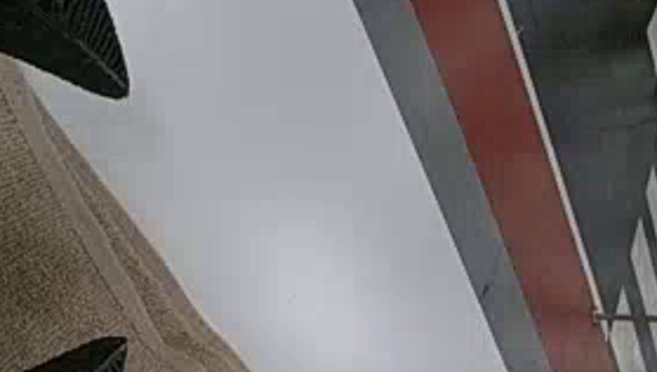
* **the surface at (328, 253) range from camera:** 1.1 feet
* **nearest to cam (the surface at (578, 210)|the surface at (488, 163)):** The surface at (488, 163)
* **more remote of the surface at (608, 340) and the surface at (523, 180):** The surface at (608, 340)
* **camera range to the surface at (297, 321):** 1.0 feet
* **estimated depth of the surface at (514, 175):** 8.4 feet
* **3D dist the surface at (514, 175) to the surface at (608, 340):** 5.4 feet
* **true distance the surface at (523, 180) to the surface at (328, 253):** 8.3 feet
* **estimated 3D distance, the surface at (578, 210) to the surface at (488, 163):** 4.0 feet
